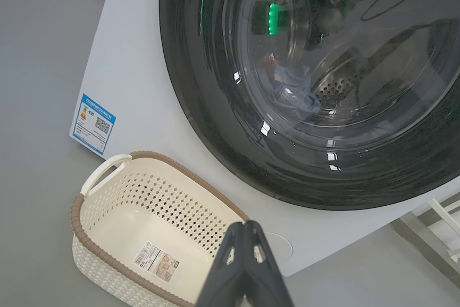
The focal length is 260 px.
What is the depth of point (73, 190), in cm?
48.7
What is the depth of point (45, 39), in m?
0.643
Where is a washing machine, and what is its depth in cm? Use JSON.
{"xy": [340, 105], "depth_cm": 39.6}
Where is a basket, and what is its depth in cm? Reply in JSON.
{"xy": [151, 219], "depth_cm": 54.7}
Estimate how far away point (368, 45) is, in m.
0.339
